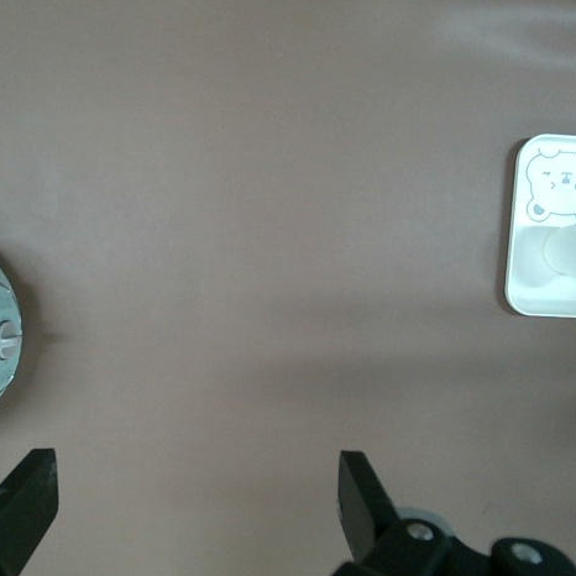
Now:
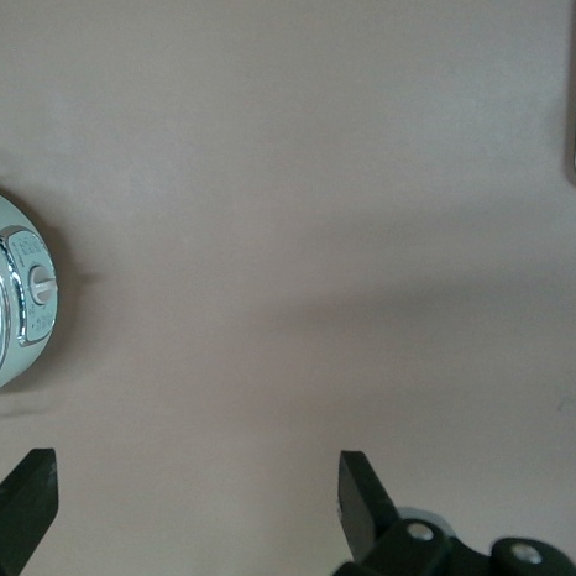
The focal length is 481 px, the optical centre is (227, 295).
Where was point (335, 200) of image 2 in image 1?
[296, 295]
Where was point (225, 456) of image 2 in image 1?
[162, 531]
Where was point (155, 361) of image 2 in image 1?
[105, 426]
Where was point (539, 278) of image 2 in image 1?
[471, 388]
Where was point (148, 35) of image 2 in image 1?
[146, 126]
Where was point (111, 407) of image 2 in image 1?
hidden
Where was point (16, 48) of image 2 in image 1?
[21, 118]
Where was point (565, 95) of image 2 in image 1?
[498, 232]
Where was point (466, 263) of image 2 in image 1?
[408, 366]
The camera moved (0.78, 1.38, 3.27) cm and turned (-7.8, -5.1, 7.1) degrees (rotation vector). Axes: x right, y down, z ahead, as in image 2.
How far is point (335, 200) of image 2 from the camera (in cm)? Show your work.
In image 1: (296, 295)
Lens distortion: small
Corrected for the turn = (296, 295) rotated by (7.8, 5.1, -7.1) degrees = (337, 217)
Parallax in y = 217 − 200 = 17 px
Pixels from centre = 217 − 295 = -78 px
Depth = (focal length × move down − pixels from centre × move ahead) / parallax = (481 × 1.38 − (-78) × 3.27) / 17 = (663.78 − (-255.06)) / 17 = 918.84 / 17 = 54.0 cm
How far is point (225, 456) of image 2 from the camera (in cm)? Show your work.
In image 1: (162, 531)
Lens distortion: small
Corrected for the turn = (162, 531) rotated by (7.8, 5.1, -7.1) degrees = (231, 457)
Parallax in x = 231 − 225 = 6 px, too small to triangulate
Depth ≈ 60.9 cm
